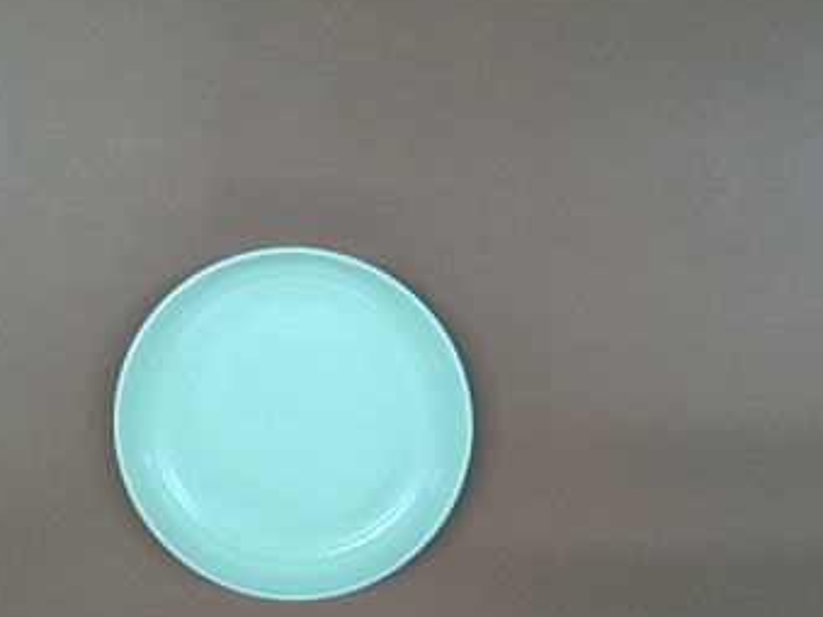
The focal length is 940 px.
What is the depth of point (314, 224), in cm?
52.8
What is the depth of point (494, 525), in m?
0.550
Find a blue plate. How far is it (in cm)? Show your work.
Location: (292, 394)
Opposite edges: (115, 423), (472, 423)
Size in the image = 472 − 115 = 357 px
Real size ≈ 19.9 cm
Distance from the camera = focal length × real size / size in the image = 940 × 19.9 / 357 = 52.4 cm
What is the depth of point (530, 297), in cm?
53.1
